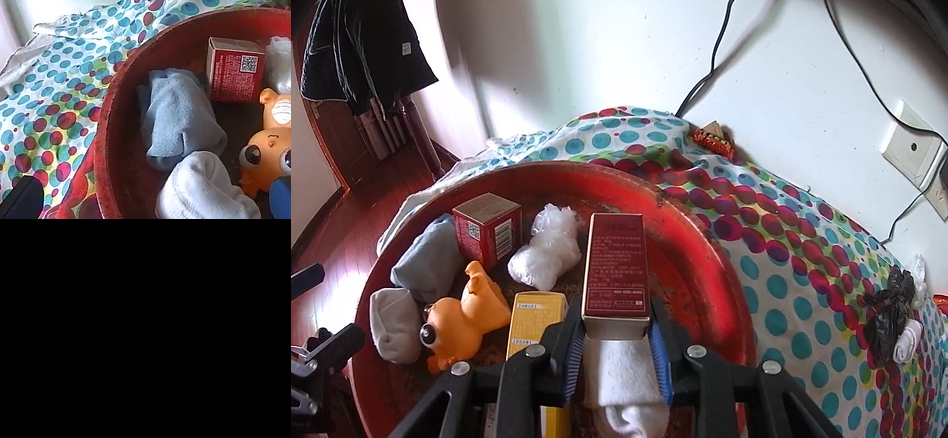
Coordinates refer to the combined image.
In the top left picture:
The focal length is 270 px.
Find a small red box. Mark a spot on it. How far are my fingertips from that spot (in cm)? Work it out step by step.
Where the fingertips would meet: at (155, 171), depth ≈ 13.1 cm
Small red box: at (234, 74), depth ≈ 20.6 cm
Ahead = object depth - fingertip depth = 20.6 - 13.1 = 7.5 cm
Right of the fingertips ≈ 6.2 cm
Down from the fingertips ≈ -5.5 cm
Total distance = √(ahead² + right² + down²) = √(7.5² + 6.2² + (-5.5)²) = 11.2 cm
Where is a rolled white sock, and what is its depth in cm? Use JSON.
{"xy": [201, 211], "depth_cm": 13.0}
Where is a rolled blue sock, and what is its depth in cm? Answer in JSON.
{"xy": [175, 118], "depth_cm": 17.5}
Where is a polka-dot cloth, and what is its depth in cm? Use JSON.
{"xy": [35, 109], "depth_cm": 37.9}
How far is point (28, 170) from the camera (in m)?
0.331
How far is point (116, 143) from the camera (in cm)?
18.8
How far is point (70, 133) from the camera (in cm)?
34.8
